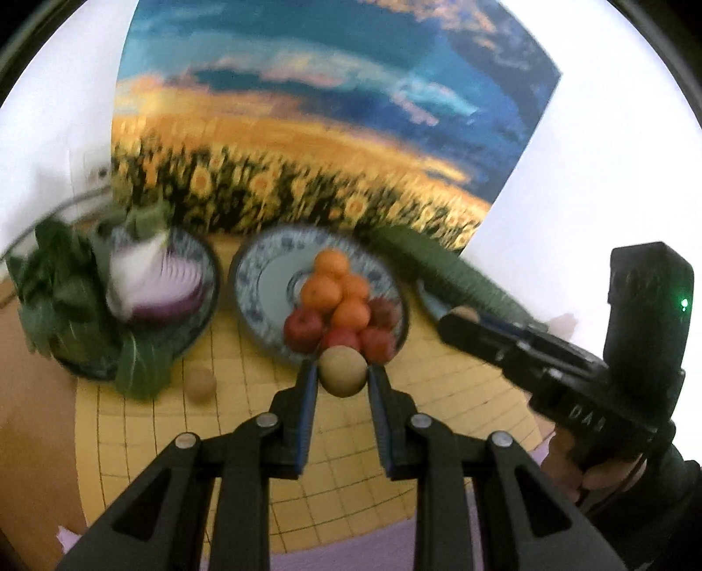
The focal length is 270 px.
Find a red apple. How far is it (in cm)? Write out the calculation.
Location: (303, 330)
Edge pixels: (297, 352), (308, 308)
Size in the image = √((308 − 297)² + (352 − 308)²) = 45 px
Physical size ≈ 3.4 cm
Distance from the camera = focal length × physical size ÷ size in the image = 270 × 3.4 ÷ 45 = 20.4 cm
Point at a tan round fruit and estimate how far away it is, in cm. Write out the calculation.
Location: (342, 365)
Edge pixels: (342, 346), (342, 397)
Size in the image = 397 − 346 = 51 px
Physical size ≈ 2.4 cm
Distance from the camera = focal length × physical size ÷ size in the image = 270 × 2.4 ÷ 51 = 12.7 cm
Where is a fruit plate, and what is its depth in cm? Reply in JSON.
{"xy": [269, 270], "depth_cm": 25.4}
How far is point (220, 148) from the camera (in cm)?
20.5
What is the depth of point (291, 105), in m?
0.194
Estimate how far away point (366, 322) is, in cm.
21.7
